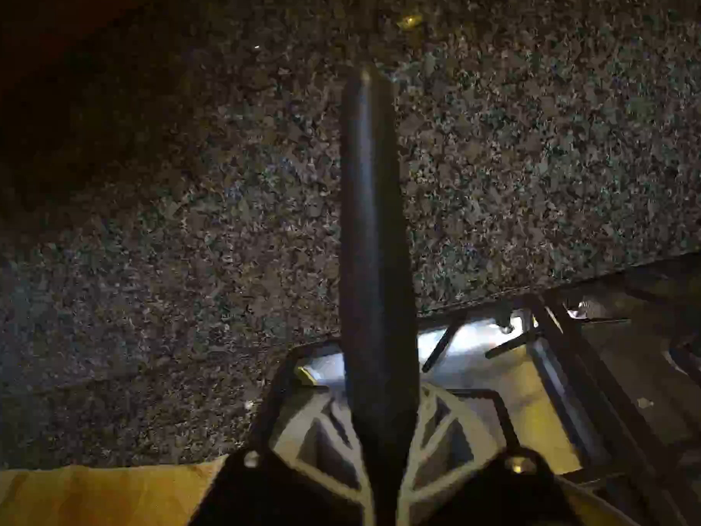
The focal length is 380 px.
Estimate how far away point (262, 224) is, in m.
0.460
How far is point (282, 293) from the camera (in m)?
0.502
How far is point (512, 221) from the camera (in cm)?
46.0
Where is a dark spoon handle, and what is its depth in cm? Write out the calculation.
Position in the image: (372, 235)
Endpoints: (339, 306), (415, 302)
Span in the image = √((415 - 339)² + (306 - 302)²) = 76 px
Actual span ≈ 2.1 cm
Distance from the camera = focal length × actual span / span in the image = 380 × 2.1 / 76 = 10.5 cm
